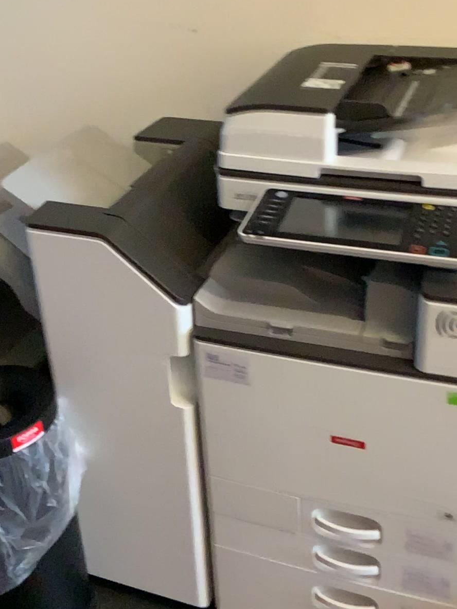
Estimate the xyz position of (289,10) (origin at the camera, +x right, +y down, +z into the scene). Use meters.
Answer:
(0.14, -0.66, 1.79)

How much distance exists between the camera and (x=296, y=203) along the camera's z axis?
1.43 m

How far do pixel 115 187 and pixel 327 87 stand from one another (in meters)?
0.49

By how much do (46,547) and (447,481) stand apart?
2.64 ft

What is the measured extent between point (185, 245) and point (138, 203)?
12 centimetres

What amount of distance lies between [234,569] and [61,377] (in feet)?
1.80

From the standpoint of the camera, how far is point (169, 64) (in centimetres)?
195

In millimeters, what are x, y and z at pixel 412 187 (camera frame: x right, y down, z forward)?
(311, -197, 1368)

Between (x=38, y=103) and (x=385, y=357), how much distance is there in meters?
1.24

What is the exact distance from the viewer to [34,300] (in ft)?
5.54

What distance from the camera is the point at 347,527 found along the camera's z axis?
1.56 m

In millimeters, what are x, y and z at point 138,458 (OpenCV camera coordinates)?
(-183, 312, 1690)

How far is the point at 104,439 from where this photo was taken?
169cm

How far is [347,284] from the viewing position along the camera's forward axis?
1.47m

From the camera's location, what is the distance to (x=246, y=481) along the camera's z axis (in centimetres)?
161

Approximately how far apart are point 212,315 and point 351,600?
66 cm

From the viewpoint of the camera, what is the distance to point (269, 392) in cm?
148

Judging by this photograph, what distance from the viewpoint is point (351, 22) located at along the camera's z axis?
1.76 m
